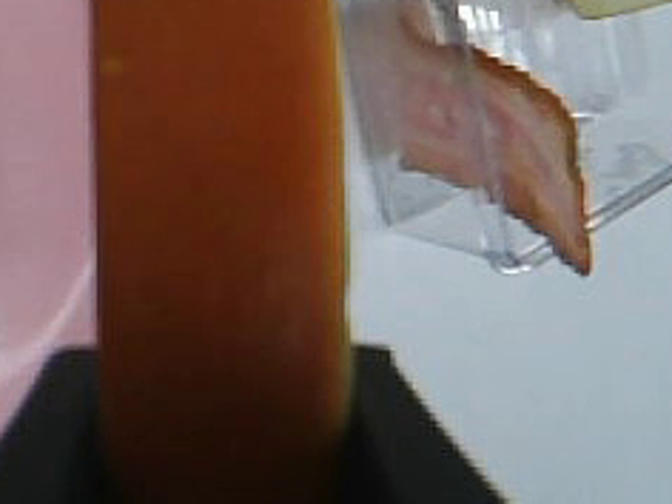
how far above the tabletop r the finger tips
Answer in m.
Approximately 0.208 m

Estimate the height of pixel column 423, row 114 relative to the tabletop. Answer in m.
Approximately 0.030 m

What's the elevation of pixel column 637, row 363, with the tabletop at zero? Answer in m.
Approximately 0.000 m

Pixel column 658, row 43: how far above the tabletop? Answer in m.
Approximately 0.023 m

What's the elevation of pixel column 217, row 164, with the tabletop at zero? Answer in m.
Approximately 0.228 m

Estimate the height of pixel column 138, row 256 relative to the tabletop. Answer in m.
Approximately 0.225 m

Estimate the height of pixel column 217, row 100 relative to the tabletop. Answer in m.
Approximately 0.228 m

